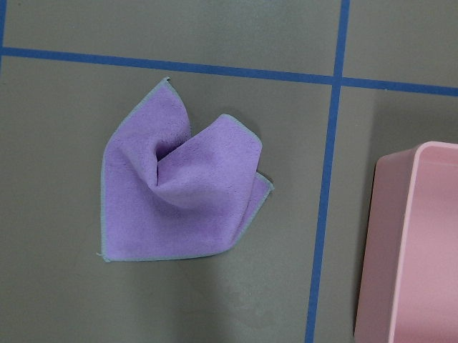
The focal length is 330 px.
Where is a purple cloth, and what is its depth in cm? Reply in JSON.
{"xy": [182, 196], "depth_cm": 33.2}
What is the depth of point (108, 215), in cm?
38.9
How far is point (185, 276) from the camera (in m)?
0.392
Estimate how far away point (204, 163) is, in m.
0.340
